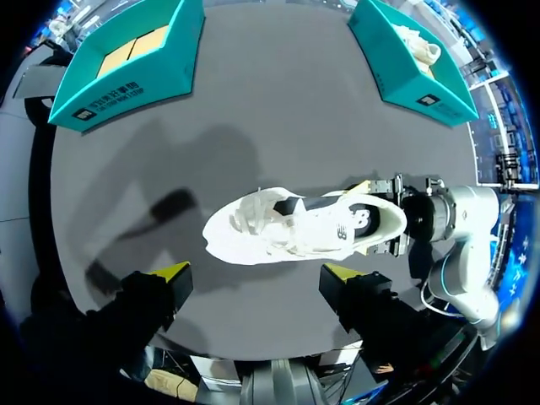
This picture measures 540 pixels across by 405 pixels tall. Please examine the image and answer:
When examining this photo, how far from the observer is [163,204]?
0.949 feet

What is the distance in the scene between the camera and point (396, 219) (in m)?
0.192

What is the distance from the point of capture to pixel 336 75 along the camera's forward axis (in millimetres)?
284

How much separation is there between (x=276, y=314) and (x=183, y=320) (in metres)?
0.207

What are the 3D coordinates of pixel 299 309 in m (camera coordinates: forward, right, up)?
(0.309, 0.072, -0.217)

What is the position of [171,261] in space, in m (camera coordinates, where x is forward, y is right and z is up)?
(0.296, -0.177, -0.115)

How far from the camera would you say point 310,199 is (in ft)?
0.761

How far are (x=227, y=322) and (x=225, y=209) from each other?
9.83 inches

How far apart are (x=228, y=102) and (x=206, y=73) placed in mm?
92

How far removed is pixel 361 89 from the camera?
28.7 centimetres

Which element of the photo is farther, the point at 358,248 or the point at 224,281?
the point at 224,281

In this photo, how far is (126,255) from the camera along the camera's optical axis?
29.2 cm

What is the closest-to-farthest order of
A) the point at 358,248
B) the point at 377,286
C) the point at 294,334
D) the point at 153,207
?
the point at 377,286 → the point at 358,248 → the point at 153,207 → the point at 294,334

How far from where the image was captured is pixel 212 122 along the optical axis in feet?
0.931

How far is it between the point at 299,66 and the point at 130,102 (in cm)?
35.2

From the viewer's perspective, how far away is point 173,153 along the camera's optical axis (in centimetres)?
28.5

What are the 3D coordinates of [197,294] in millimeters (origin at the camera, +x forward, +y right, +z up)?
(301, -130, -181)

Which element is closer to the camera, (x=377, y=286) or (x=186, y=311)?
(x=377, y=286)

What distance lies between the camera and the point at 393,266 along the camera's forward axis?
31.3cm

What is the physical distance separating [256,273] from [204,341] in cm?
23.7

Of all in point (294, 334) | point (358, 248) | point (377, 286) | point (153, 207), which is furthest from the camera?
point (294, 334)

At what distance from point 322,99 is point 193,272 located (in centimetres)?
41.0

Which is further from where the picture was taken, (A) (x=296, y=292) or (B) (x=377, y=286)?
(A) (x=296, y=292)
